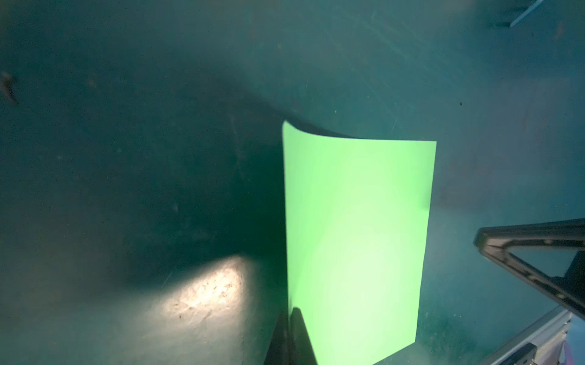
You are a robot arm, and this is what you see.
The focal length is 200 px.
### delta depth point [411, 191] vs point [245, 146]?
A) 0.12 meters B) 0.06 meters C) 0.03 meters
B

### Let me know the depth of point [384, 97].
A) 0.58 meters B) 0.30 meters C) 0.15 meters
C

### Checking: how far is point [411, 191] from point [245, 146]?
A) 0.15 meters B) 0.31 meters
A

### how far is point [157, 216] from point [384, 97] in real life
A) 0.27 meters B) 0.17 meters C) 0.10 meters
B

